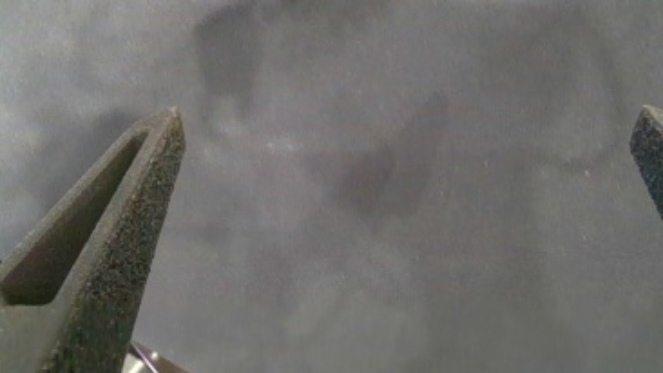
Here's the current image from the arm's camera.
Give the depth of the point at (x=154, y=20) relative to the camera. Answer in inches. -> 8.4
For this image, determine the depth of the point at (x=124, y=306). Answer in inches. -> 3.8
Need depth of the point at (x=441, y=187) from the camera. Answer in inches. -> 9.5
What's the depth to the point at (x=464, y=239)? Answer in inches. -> 10.0
